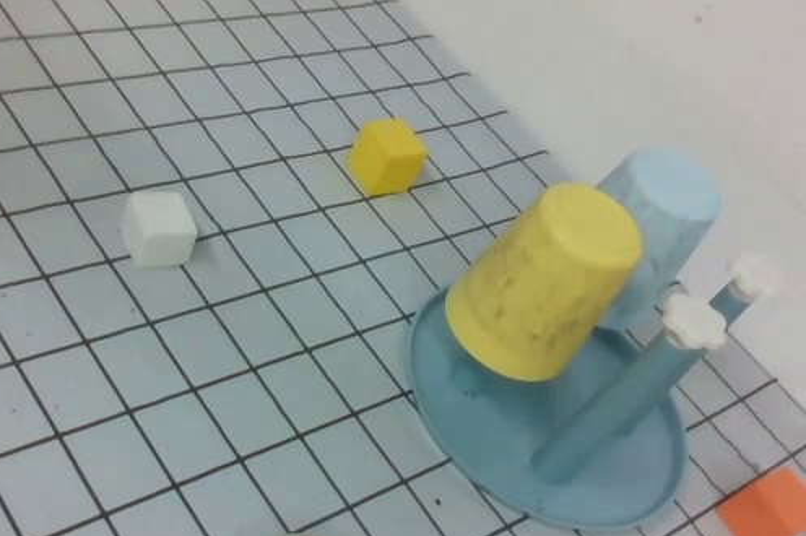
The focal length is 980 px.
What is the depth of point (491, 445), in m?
0.560
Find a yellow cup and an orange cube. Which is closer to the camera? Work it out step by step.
Yellow cup: at (525, 306), depth ≈ 48.4 cm
Orange cube: at (764, 514), depth ≈ 56.8 cm
Compare the depths: 48.4 < 56.8
Answer: yellow cup
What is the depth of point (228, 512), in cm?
48.5
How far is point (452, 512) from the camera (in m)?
0.529
